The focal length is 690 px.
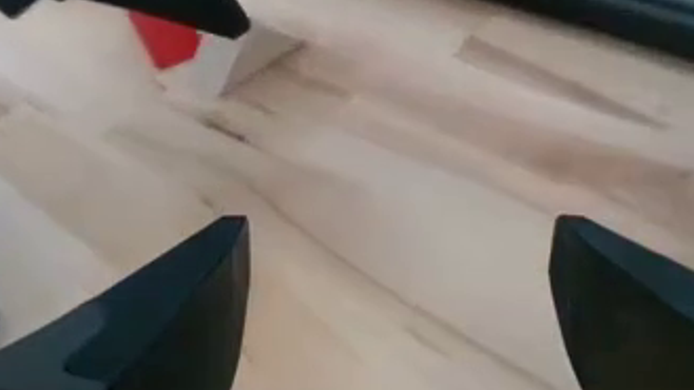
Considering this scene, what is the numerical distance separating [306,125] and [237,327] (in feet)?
0.747

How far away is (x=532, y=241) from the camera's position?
26.0 cm

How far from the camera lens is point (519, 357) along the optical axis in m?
0.231

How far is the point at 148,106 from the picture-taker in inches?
13.46

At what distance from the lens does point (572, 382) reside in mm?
223

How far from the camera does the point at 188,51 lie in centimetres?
36.7

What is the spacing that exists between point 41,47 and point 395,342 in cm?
28.3

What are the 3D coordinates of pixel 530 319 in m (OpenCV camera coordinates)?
(0.063, 0.042, 0.240)

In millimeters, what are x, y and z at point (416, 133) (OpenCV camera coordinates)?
(31, -28, 305)

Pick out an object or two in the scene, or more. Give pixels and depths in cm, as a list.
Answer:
- plain wood block (220, 64): 35.8 cm

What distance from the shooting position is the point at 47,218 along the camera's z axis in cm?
30.0

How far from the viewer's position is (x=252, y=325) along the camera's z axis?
9.93 inches

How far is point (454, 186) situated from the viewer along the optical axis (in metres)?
0.283

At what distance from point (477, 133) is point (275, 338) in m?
0.125

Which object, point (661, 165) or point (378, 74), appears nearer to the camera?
point (661, 165)

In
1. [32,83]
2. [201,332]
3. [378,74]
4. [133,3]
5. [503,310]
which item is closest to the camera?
[201,332]

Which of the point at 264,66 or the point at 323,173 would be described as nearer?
the point at 323,173

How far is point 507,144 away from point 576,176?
0.106ft
